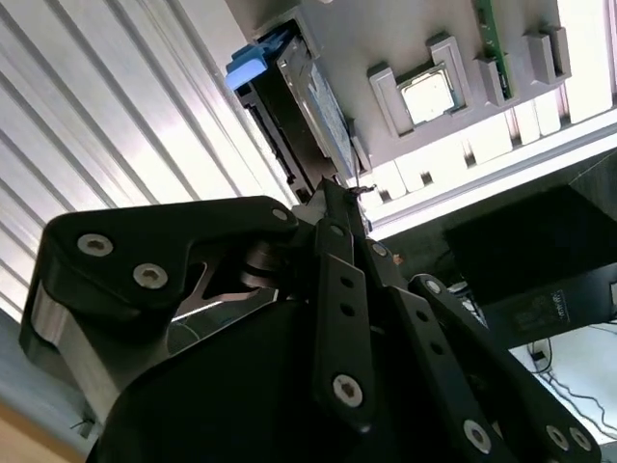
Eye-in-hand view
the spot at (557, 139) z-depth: 0.32 metres
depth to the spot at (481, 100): 0.30 metres
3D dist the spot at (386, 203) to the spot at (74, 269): 0.31 metres
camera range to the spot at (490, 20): 0.25 metres
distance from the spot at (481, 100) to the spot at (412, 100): 0.06 metres
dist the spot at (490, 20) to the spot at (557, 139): 0.13 metres
